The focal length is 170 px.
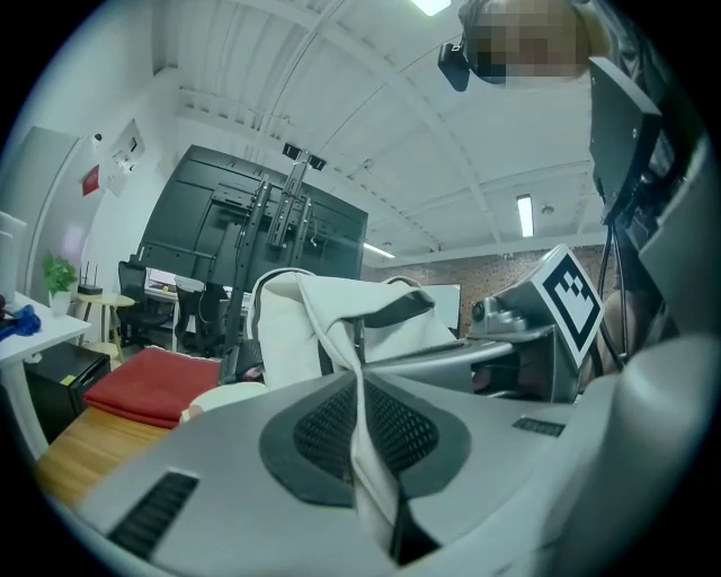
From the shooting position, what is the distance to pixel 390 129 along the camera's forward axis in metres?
1.527

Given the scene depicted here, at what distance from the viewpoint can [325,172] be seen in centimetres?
221.5

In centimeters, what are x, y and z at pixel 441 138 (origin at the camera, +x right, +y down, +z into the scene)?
(83.8, -154.0, 134.3)

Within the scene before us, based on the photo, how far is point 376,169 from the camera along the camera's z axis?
2.228 m

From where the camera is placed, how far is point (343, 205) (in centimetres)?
107.2

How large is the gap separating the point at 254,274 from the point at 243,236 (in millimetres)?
177

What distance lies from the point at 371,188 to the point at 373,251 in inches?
87.09

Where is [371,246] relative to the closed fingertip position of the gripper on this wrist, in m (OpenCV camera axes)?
(0.270, -1.084, 4.248)

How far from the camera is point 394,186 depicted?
8.402 ft

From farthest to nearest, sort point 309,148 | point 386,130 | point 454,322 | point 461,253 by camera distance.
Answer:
point 461,253
point 454,322
point 309,148
point 386,130

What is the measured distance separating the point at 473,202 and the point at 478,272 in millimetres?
1800

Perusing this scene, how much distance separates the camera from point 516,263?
9.784 ft

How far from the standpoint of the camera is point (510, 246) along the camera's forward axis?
3.123m

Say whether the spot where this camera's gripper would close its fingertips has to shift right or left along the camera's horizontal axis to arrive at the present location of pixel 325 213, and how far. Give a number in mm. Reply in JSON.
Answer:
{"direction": "left", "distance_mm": 222}

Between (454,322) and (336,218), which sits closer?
(336,218)

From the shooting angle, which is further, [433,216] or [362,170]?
[433,216]

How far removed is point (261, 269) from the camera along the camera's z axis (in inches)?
28.56

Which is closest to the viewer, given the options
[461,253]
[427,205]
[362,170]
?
[362,170]

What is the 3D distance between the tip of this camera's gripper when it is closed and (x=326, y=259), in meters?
0.892

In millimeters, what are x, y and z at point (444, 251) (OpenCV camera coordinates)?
(2295, -929, 4342)

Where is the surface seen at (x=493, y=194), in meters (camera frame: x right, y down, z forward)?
(2.188, -1.501, 2.174)

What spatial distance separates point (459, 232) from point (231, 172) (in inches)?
168.77

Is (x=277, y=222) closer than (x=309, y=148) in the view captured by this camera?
Yes

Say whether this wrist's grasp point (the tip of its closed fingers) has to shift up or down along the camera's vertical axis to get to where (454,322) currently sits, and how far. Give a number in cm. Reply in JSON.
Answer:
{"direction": "down", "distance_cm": 71.0}

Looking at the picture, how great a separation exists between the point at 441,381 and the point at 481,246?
479.2 centimetres

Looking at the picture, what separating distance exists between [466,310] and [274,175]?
4253 millimetres

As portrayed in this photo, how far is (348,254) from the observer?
3.497ft
